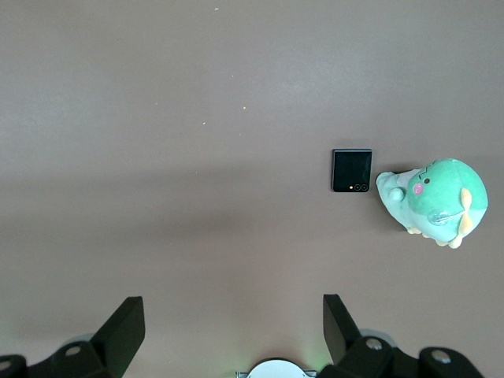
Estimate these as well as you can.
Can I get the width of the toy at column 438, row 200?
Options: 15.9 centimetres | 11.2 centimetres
15.9 centimetres
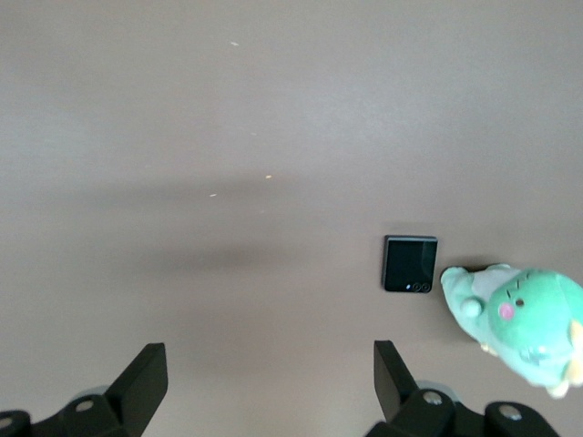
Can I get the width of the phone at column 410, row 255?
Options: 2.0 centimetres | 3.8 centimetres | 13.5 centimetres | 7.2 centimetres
7.2 centimetres
